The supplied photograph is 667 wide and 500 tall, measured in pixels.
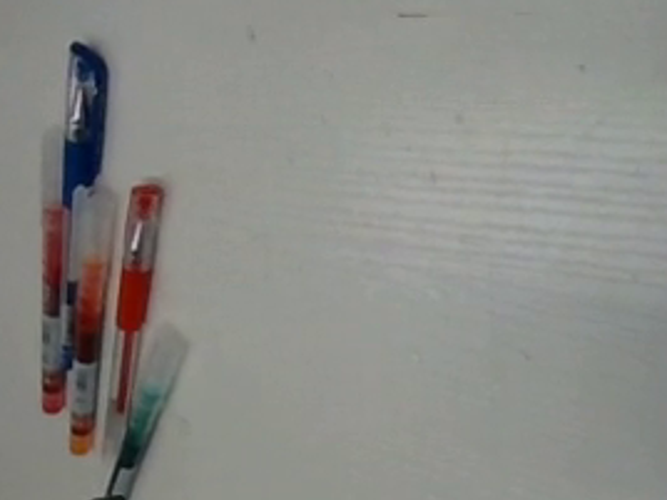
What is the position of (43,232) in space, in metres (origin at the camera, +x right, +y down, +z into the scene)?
(-0.115, -0.006, 0.410)

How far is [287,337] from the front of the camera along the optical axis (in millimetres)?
340

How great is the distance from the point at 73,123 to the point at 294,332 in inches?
4.51

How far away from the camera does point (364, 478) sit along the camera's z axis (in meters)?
0.34

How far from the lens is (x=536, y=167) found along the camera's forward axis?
0.26 m

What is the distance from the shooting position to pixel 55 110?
38.9cm

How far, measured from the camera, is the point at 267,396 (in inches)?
14.11

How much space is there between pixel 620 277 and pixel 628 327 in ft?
0.04

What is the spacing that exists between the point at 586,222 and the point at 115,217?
19.9cm

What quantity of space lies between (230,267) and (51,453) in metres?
0.19

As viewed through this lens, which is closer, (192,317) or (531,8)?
(531,8)

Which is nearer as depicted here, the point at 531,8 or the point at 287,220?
the point at 531,8

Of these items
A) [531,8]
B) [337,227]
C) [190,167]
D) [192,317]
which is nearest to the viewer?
[531,8]

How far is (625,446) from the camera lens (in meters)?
0.26

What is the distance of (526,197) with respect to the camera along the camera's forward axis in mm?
260

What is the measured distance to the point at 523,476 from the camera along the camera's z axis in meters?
0.29

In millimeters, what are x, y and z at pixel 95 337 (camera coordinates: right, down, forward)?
(-97, 37, 415)

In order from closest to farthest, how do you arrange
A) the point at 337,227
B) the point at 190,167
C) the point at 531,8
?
the point at 531,8
the point at 337,227
the point at 190,167

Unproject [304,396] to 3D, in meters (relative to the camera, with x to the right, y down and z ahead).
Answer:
(-0.010, 0.052, 0.344)

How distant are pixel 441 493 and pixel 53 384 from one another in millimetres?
213

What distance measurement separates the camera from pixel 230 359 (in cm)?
36.6

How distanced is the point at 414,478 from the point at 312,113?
12.2 cm
